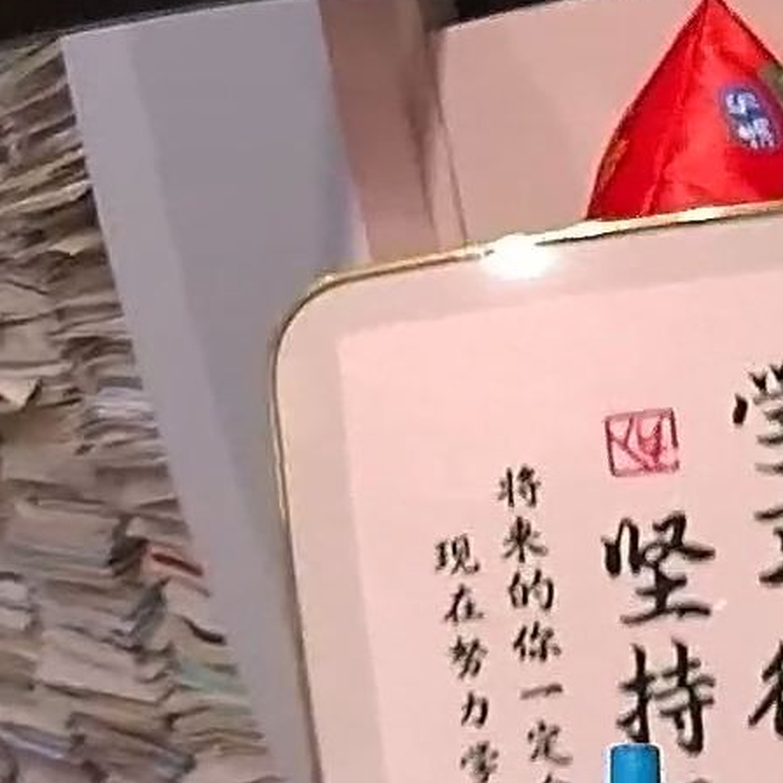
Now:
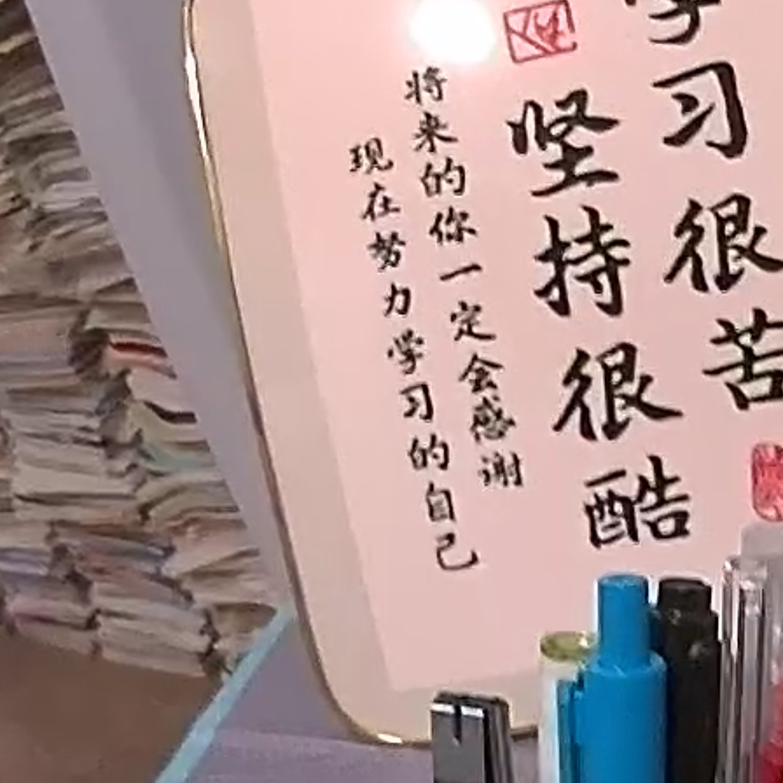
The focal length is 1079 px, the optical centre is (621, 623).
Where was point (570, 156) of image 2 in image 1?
[663, 585]
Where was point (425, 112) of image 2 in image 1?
[517, 517]
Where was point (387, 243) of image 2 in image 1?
[468, 650]
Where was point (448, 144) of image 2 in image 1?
[538, 555]
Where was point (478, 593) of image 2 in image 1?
out of view
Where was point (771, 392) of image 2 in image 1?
out of view
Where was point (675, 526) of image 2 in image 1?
out of view
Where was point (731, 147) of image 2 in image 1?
out of view
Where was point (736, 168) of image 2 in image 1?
out of view
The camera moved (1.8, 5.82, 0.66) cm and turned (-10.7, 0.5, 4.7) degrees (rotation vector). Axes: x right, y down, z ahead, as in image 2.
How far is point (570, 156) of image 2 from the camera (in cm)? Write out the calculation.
In image 1: (663, 585)
Lens distortion: too large to triangulate
Estimated depth: about 25.5 cm
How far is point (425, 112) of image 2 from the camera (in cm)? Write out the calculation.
In image 1: (517, 517)
Lens distortion: too large to triangulate
Estimated depth: about 25.5 cm
